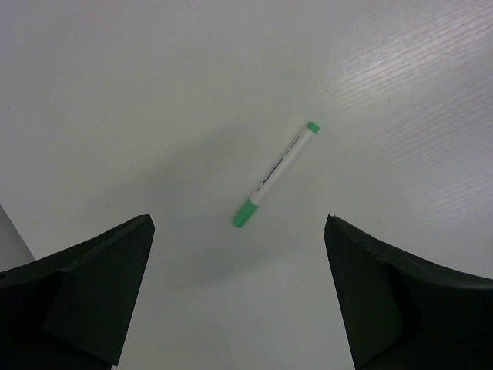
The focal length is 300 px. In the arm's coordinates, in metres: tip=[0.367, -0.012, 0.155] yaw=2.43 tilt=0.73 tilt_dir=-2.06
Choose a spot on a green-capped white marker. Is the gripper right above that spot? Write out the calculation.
Green-capped white marker: pixel (310, 129)
Spot straight below the gripper: (271, 180)
Offset right in the picture ≈ 0.036 m
Offset up in the picture ≈ 0.047 m
Picture right, in the arm's axes = (cos(yaw), sin(yaw)) = (cos(2.43), sin(2.43)) = (-0.757, 0.653)
Picture up, in the arm's axes = (-sin(yaw), cos(yaw)) = (-0.653, -0.757)
Move = offset right × picture right + offset up × picture up = 0.036 × (-0.757, 0.653) + 0.047 × (-0.653, -0.757) = (-0.058, -0.012) m
New position = tip + move = (0.367, -0.012) + (-0.058, -0.012) = (0.309, -0.024) m
Distance to move = √((-0.058)² + (-0.012)²) = 0.059 m
Lined up (within 0.02 m)? 0.059 ≥ 0.02, so no
